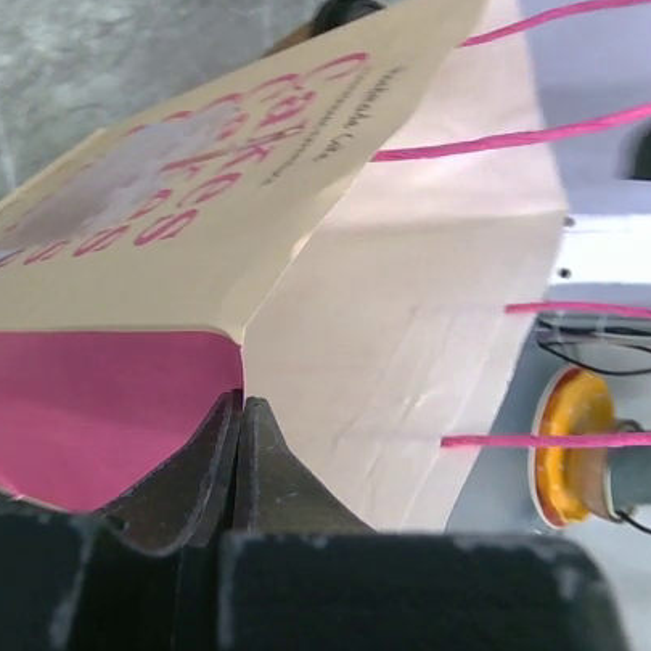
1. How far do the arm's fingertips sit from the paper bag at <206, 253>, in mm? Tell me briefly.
Roughly 37 millimetres.
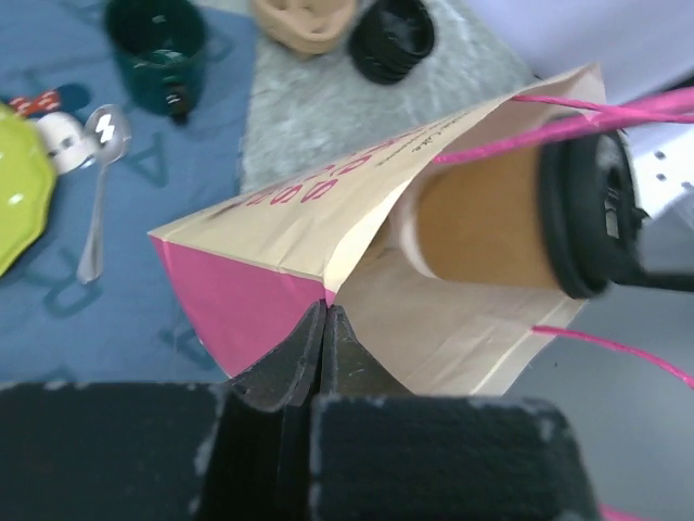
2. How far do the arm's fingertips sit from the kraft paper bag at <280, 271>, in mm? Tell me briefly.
Roughly 23 millimetres.
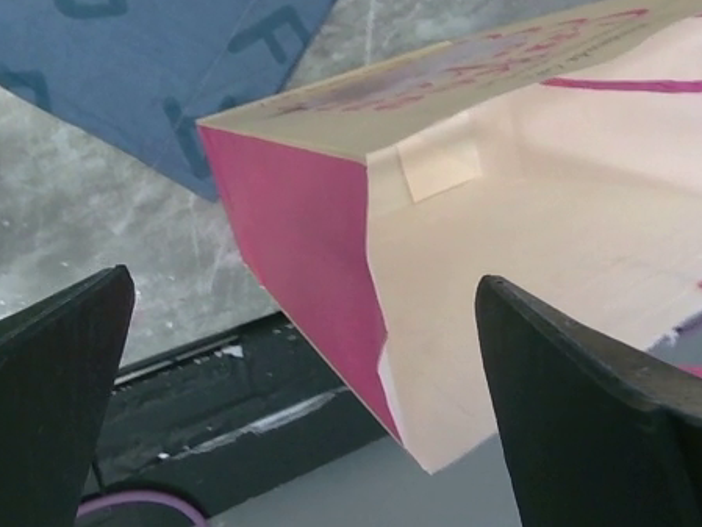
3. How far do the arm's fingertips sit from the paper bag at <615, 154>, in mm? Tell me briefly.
Roughly 264 millimetres.
